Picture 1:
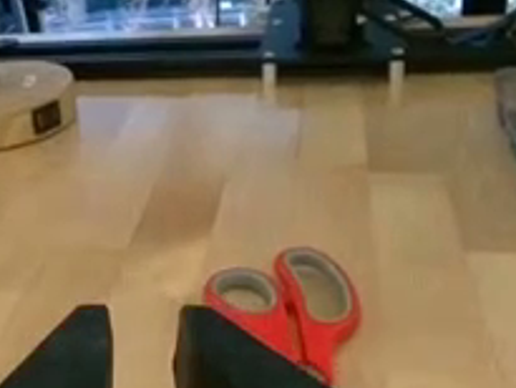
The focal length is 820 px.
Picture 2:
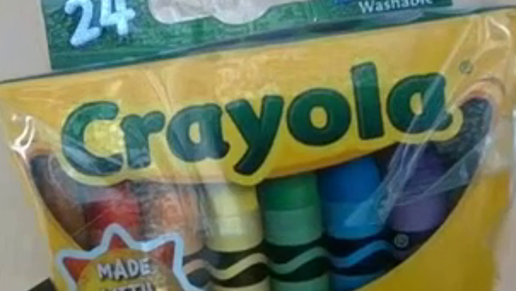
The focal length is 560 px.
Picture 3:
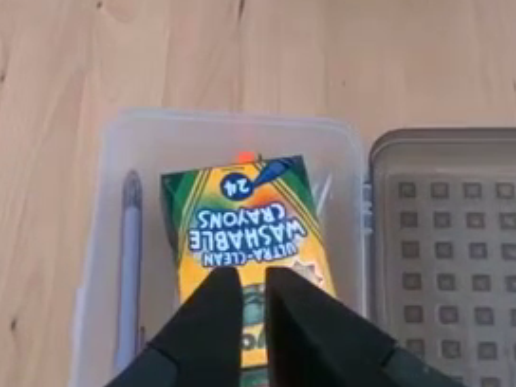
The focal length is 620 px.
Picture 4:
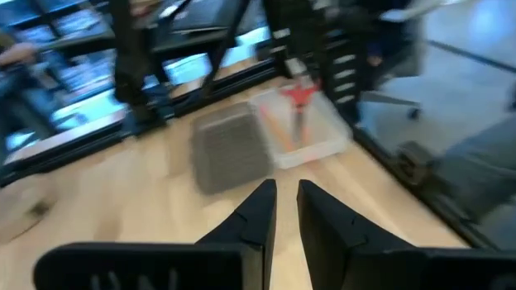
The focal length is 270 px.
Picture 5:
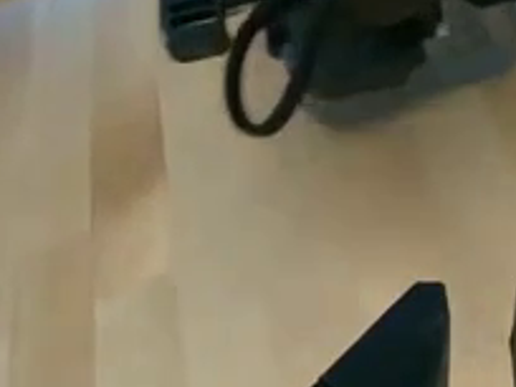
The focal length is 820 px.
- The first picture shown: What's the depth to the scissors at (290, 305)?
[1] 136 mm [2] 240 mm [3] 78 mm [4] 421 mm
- [4] 421 mm
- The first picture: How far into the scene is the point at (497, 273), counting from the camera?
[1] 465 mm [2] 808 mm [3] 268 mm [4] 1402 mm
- [1] 465 mm
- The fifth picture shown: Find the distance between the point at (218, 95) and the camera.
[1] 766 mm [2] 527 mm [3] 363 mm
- [2] 527 mm
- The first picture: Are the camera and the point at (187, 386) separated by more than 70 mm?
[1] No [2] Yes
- [2] Yes
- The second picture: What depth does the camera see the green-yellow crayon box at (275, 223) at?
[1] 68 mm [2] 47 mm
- [1] 68 mm
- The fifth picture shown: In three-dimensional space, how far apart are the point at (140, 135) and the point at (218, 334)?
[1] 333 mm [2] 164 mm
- [2] 164 mm
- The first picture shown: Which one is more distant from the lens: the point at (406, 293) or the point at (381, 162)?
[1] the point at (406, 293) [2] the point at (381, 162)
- [2] the point at (381, 162)
